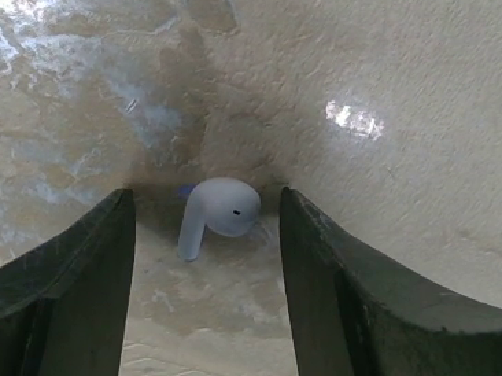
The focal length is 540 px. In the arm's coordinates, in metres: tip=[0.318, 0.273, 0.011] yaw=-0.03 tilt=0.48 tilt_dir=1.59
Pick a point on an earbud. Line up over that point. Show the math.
Earbud: pixel (222, 203)
Spot straight below the gripper: (206, 200)
Gap right in the picture ≈ 0.005 m
Gap up in the picture ≈ -0.001 m
Picture right, in the arm's axes = (cos(yaw), sin(yaw)) = (cos(-0.03), sin(-0.03)) = (1.000, -0.030)
Picture up, in the arm's axes = (-sin(yaw), cos(yaw)) = (0.030, 1.000)
Move = gap right · picture right + gap up · picture up = 0.005 · (1.000, -0.030) + (-0.001) · (0.030, 1.000) = (0.005, -0.001) m
Target = tip + move = (0.318, 0.273) + (0.005, -0.001) = (0.323, 0.272) m
Distance to move = √(0.005² + (-0.001)²) = 0.005 m
Already lined up (within 0.02 m)? 0.005 < 0.02, so yes
